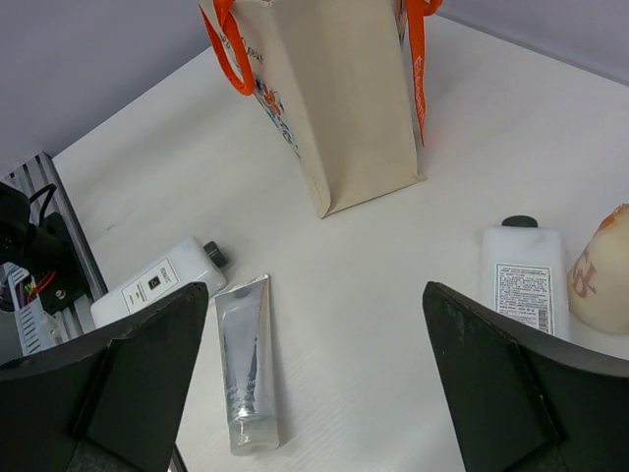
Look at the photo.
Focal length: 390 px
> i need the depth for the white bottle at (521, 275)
The white bottle at (521, 275) sits 36.6 cm from the camera.
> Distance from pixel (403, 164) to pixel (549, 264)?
The 3D distance between pixel (549, 264) and pixel (403, 164) comes to 19.9 cm.
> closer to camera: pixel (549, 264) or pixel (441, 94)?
Of pixel (549, 264) and pixel (441, 94), nearest the camera position is pixel (549, 264).
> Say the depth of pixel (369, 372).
Pixel (369, 372) sits 40.4 cm from the camera.
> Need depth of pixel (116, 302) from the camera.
From where the picture was taken, pixel (116, 302) is about 48.0 cm away.
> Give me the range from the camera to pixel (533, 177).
Pixel (533, 177) lies at roughly 46.3 cm from the camera.
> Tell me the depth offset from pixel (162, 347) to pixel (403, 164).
The offset in depth of pixel (403, 164) relative to pixel (162, 347) is 36.9 cm.
